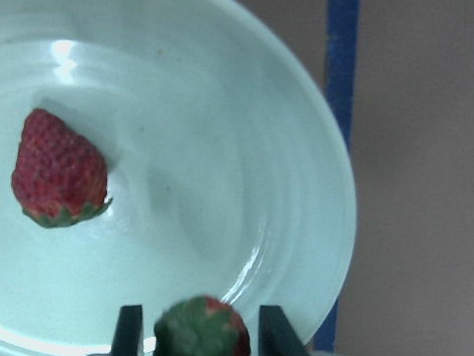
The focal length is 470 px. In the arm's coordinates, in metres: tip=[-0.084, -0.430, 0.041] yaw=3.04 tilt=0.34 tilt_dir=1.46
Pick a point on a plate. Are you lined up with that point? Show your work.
Plate: pixel (262, 179)
Where the gripper would land: (202, 332)
Gap right in the picture: about 0.022 m
Gap up in the picture: about 0.038 m
Picture right, in the arm's axes = (cos(yaw), sin(yaw)) = (cos(3.04), sin(3.04)) = (-0.995, 0.101)
Picture up, in the arm's axes = (-sin(yaw), cos(yaw)) = (-0.101, -0.995)
Move = gap right * picture right + gap up * picture up = 0.022 * (-0.995, 0.101) + 0.038 * (-0.101, -0.995) = (-0.026, -0.036) m
Target = tip + move = (-0.084, -0.430) + (-0.026, -0.036) = (-0.110, -0.466) m
Length of the move = sqrt((-0.026)^2 + (-0.036)^2) = 0.044 m
Lined up (within 0.02 m)? 0.044 >= 0.02, so no
